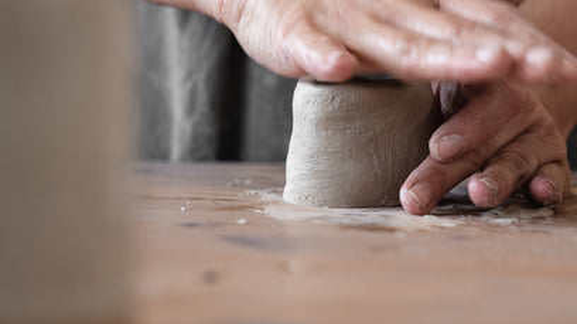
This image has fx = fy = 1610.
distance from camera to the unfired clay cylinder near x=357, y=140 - 81 centimeters
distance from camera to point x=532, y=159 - 84 centimeters
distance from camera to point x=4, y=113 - 49 centimeters
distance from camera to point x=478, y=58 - 74 centimeters
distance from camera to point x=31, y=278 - 49 centimeters
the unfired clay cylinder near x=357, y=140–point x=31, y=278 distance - 34 centimeters
